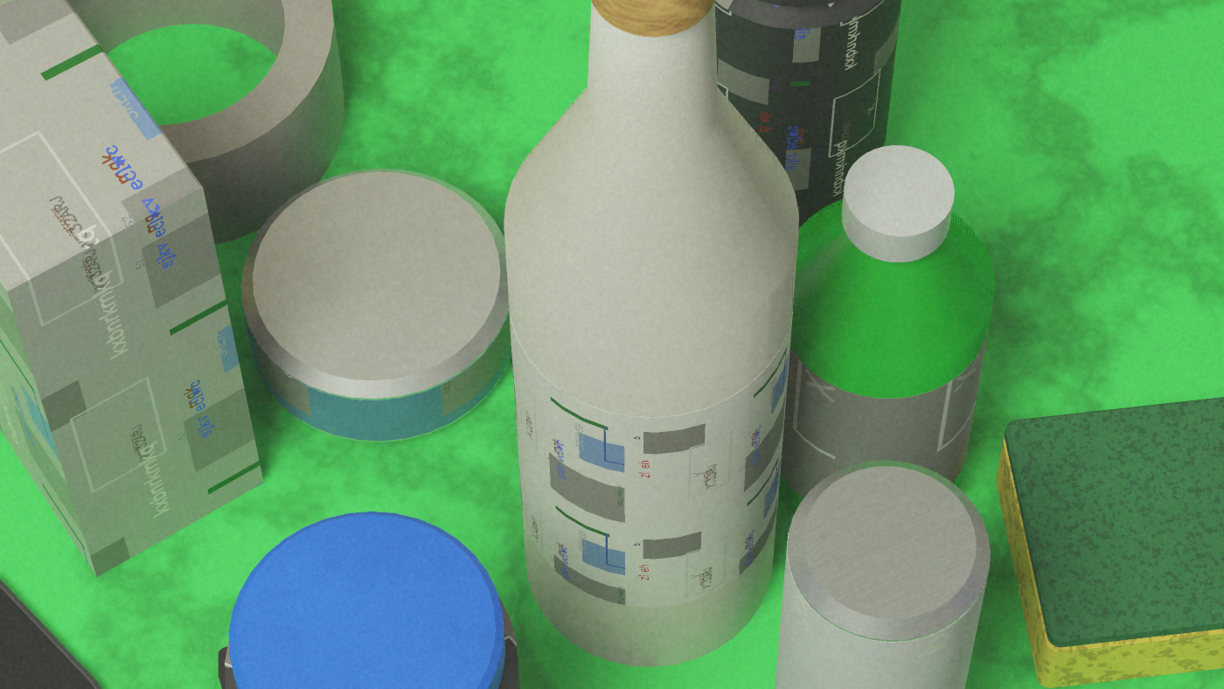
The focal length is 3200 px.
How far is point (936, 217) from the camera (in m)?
0.867
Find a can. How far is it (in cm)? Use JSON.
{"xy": [379, 304], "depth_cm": 98.9}
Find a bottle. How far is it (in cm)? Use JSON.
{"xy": [885, 326], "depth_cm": 88.9}
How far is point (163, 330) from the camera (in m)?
0.897
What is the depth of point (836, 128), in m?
0.973
